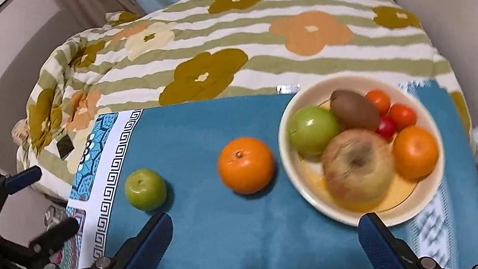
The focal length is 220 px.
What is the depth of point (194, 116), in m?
0.323
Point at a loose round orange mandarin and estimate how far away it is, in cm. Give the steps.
Position in the image: (245, 165)
Edges: (226, 145), (266, 185)
Size in the image = √((266 - 226)² + (185 - 145)²) = 57 px
Physical size ≈ 5.9 cm
Distance from the camera = focal length × physical size / size in the image = 220 × 5.9 / 57 = 22.8 cm
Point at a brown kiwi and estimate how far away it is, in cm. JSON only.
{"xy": [354, 109], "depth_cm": 20.7}
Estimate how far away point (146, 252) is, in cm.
7.7
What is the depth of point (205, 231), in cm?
23.4
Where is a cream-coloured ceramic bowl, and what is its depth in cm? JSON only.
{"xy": [339, 213], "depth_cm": 19.0}
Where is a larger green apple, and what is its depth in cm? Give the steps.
Position in the image: (312, 129)
Edges: (295, 150), (327, 109)
Size in the image = √((327 - 295)² + (150 - 109)²) = 52 px
Physical size ≈ 5.5 cm
Distance from the camera = focal length × physical size / size in the image = 220 × 5.5 / 52 = 23.3 cm
